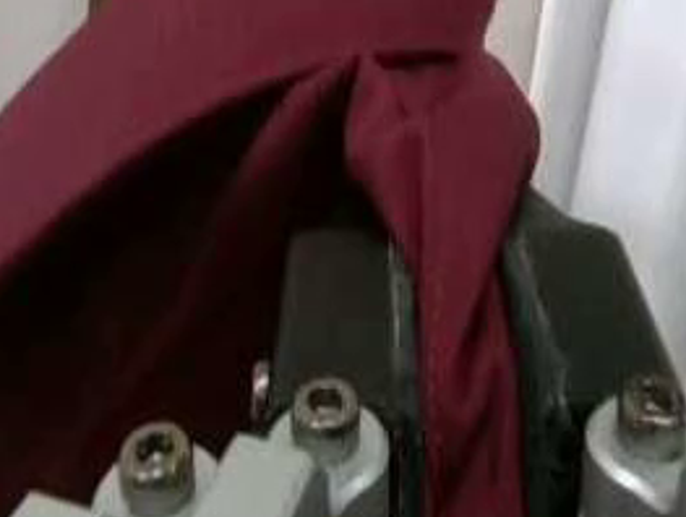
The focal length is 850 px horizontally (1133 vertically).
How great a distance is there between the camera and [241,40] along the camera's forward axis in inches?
4.88

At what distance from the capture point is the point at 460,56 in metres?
0.120

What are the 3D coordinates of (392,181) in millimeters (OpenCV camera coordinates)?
(6, -7, 108)

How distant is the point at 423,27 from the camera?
11.9 cm

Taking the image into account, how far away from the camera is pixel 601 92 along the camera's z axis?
0.557m

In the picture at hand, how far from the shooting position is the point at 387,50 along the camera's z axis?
0.387 feet

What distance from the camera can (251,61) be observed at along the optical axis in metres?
0.123

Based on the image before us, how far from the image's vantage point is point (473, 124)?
112 mm

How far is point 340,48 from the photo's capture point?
0.393 feet

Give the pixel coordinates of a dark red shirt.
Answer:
(181,144)
